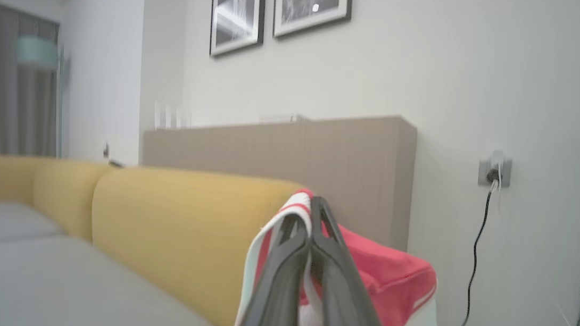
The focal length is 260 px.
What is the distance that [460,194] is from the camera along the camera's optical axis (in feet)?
2.726

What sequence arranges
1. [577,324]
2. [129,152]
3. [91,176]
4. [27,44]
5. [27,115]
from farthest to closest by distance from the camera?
[27,115] > [27,44] > [129,152] > [91,176] > [577,324]

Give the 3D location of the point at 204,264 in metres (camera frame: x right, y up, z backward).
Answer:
(-0.234, -0.277, -0.700)

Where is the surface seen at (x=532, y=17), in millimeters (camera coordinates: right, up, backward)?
(737, 446, -741)

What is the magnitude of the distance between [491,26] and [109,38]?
7.455 ft

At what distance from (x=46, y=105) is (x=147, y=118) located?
198.7 cm

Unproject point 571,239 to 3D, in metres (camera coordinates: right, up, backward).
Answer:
(0.815, -0.217, -0.654)

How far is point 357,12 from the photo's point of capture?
3.576 feet

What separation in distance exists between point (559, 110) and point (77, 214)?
1998mm

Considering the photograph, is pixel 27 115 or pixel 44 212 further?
pixel 27 115

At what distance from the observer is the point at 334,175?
825 mm

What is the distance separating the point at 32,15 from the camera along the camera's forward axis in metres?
2.661

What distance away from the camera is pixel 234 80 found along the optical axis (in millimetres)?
1521

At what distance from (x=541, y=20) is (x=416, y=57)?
14.40 inches

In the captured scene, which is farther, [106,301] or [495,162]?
[495,162]

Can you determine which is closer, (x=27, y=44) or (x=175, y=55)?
(x=175, y=55)

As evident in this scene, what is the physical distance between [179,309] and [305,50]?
1132mm

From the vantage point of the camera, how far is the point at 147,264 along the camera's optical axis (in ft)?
2.932

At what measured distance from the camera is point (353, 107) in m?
1.083

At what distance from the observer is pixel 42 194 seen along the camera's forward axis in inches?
70.14

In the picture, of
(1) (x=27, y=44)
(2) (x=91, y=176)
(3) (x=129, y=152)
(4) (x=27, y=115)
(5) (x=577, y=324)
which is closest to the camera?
(5) (x=577, y=324)

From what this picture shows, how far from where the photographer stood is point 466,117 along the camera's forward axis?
0.835 metres

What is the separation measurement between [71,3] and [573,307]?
157.12 inches
